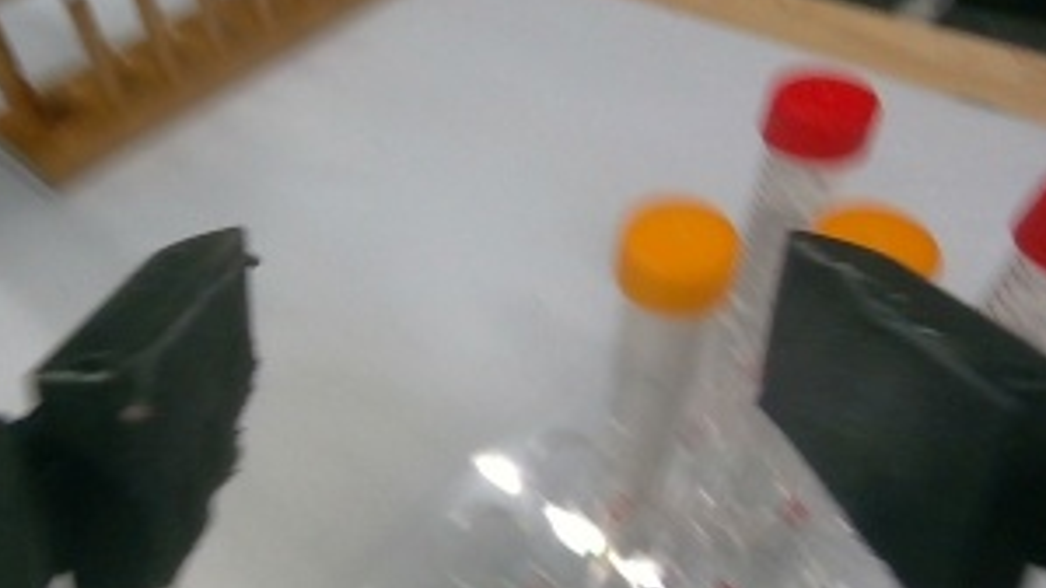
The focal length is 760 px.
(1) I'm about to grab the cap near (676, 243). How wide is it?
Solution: Around 19mm, I'd say.
